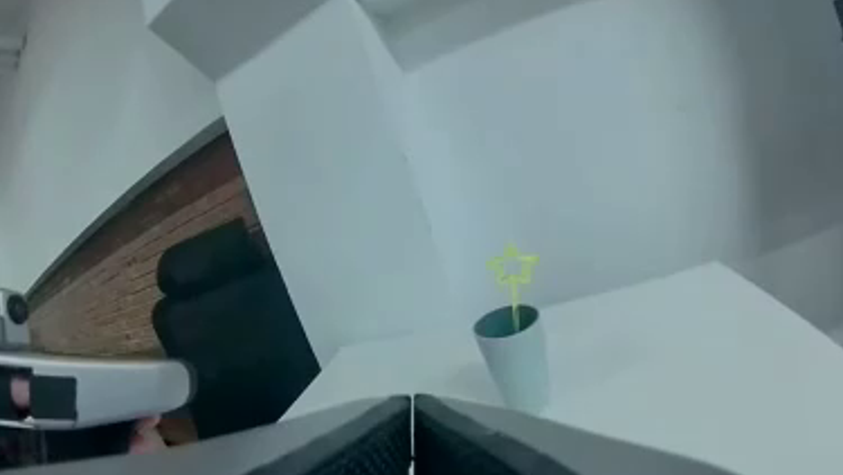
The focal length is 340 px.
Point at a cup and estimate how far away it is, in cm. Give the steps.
Position in the image: (515, 352)
Opposite edges: (488, 364), (544, 356)
Size in pixels = sqrt((544 - 488)^2 + (364 - 356)^2) = 57 px
Actual size: about 6.2 cm
Distance from the camera = focal length * actual size / size in pixels = 340 * 6.2 / 57 = 37.0 cm
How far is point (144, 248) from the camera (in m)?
1.255
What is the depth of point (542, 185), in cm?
73.4
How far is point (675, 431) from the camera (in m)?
0.255
